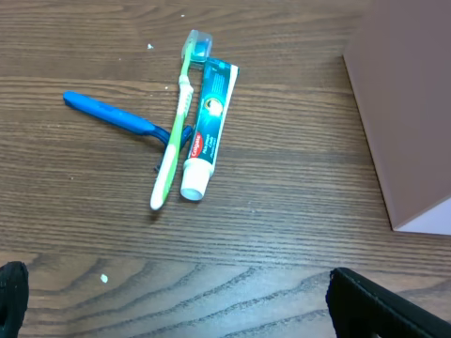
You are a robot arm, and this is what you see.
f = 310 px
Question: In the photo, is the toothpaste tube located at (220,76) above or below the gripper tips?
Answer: Above.

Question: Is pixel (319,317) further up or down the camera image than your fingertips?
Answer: Down.

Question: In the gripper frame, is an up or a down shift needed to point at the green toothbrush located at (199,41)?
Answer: Up.

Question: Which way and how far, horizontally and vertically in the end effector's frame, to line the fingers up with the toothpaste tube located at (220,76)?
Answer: Right: 3.4 cm, up: 3.0 cm.

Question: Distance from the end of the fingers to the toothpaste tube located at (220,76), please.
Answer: 20.1 cm.

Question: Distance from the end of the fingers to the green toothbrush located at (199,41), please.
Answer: 25.2 cm.

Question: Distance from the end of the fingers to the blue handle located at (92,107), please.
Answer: 18.3 cm.

